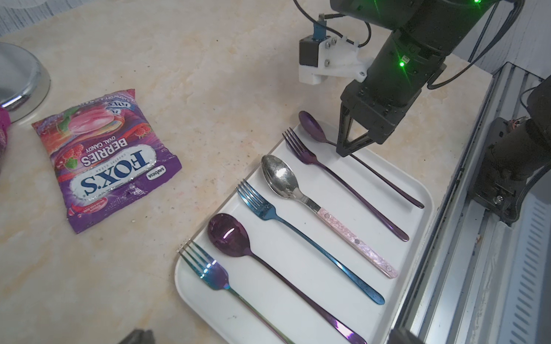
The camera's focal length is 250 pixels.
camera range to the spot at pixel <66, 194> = 248 mm
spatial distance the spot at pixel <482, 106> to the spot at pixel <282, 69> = 380 mm
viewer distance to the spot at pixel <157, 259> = 251 mm
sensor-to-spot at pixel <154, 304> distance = 229 mm
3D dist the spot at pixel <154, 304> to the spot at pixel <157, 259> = 42 mm
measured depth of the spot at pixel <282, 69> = 451 mm
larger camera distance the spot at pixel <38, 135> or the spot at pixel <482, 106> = The spot at pixel <482, 106>
